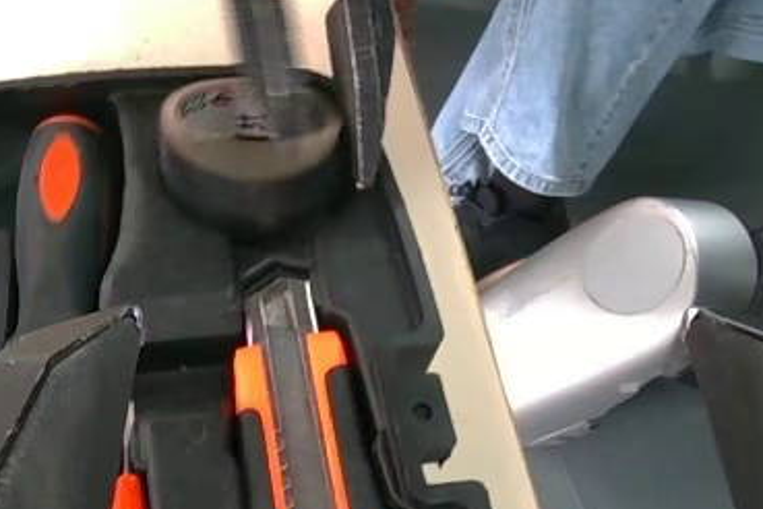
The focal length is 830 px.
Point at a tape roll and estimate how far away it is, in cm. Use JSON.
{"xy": [197, 137], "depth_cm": 22.1}
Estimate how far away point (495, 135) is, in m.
0.895
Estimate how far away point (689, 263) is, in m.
0.394
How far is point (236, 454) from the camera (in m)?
0.192
